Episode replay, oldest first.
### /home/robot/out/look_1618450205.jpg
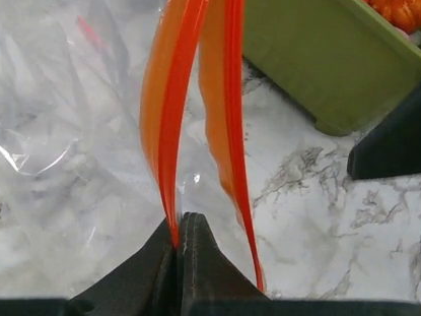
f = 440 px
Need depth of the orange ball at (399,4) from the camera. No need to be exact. about 22 in
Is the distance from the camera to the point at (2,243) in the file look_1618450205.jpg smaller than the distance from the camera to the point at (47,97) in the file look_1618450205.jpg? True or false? true
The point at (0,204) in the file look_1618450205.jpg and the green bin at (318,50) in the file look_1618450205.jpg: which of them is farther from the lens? the green bin at (318,50) in the file look_1618450205.jpg
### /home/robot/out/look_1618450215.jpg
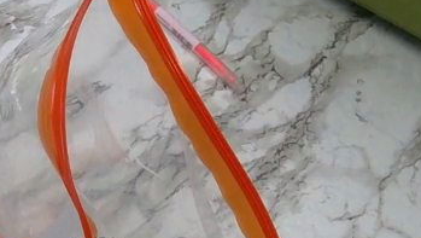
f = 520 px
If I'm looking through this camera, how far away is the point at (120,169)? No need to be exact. about 15 in
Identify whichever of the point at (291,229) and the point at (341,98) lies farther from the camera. the point at (341,98)
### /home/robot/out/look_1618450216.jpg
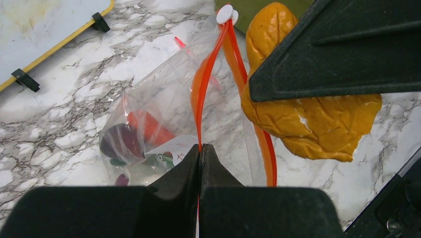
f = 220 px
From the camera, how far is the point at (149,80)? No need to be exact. about 15 in
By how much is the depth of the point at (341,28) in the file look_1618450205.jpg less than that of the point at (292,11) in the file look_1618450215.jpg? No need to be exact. 3 in
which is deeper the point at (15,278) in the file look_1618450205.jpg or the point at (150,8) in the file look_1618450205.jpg the point at (150,8) in the file look_1618450205.jpg
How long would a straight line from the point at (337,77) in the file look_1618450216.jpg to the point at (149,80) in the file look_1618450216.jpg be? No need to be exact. about 13 in
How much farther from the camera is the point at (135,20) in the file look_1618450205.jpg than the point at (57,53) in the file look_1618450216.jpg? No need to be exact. 5 in
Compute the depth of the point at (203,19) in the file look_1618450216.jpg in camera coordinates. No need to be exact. about 18 in
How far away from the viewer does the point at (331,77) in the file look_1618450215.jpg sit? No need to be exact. about 18 in
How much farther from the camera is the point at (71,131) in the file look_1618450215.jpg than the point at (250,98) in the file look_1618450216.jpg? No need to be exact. 10 in
